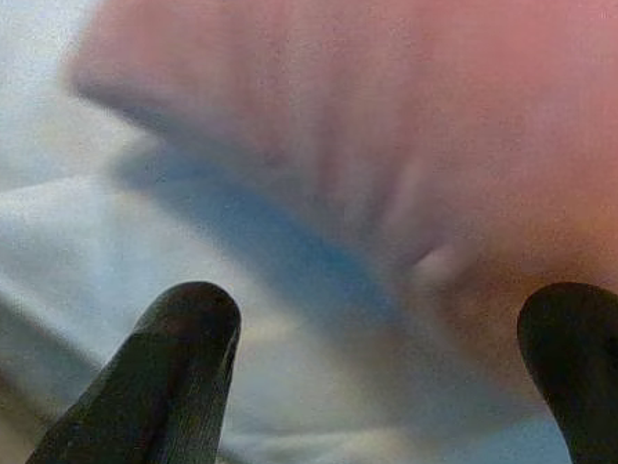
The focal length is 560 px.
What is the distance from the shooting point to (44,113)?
0.27 metres

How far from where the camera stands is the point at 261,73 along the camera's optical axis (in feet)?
0.43

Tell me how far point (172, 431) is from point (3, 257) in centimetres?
21.5

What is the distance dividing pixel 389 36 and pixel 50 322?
0.626 feet

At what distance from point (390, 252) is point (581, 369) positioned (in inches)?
1.85

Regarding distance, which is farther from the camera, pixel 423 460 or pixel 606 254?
pixel 423 460

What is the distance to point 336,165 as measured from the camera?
4.89 inches

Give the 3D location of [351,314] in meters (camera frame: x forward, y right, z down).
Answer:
(0.203, 0.015, 0.030)

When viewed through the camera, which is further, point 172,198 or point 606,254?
point 172,198

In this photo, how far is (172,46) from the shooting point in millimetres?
155

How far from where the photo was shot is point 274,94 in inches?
5.12

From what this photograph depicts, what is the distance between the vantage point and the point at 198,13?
147 millimetres

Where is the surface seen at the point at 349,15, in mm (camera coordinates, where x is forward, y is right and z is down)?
(113, 8, -42)

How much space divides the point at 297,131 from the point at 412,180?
34 mm

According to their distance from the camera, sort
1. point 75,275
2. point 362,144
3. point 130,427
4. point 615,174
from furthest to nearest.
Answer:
point 75,275, point 362,144, point 615,174, point 130,427

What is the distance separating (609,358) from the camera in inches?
2.96

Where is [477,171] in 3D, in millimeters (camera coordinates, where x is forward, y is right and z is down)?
(96, 29, -10)

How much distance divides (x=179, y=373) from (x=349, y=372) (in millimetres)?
133

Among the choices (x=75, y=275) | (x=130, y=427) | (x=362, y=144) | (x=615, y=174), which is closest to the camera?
(x=130, y=427)

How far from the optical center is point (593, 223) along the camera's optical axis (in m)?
0.09

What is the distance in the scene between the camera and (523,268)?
0.10 meters

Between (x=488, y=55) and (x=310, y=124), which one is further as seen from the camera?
(x=310, y=124)

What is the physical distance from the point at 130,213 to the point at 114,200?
1.1cm
